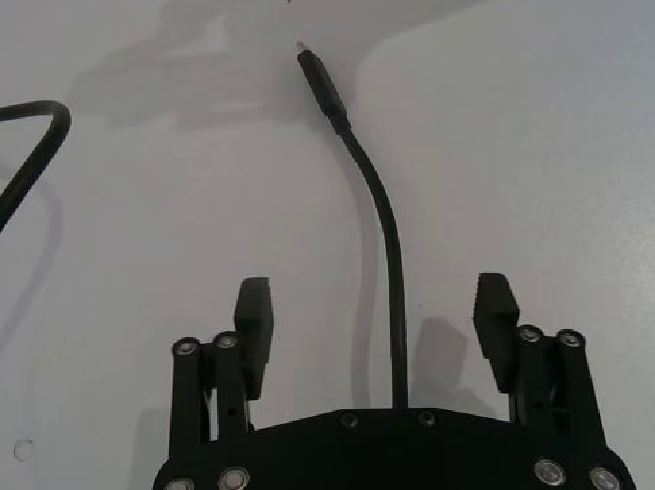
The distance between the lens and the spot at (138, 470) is 20.8 cm.
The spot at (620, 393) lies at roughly 19.8 cm from the camera.
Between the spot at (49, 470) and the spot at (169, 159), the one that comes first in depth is the spot at (49, 470).
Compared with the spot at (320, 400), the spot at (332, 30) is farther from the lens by 8.7 cm.
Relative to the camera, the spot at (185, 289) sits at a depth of 24.1 cm.
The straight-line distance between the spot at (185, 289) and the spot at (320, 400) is 8.0 cm.
